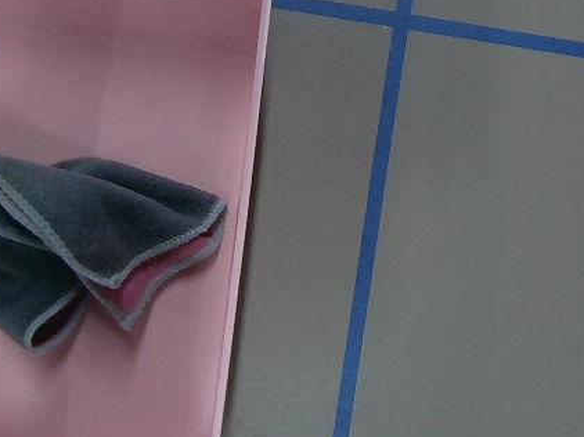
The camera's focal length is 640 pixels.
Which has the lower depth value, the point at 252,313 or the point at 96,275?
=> The point at 96,275.
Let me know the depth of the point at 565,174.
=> 408 mm.
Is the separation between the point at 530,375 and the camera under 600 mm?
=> Yes.
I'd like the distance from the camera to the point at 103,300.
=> 368 mm.
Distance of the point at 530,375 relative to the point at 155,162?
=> 277 mm.
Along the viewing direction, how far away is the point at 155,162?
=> 409 mm.
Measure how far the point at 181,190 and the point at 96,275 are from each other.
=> 78 mm.
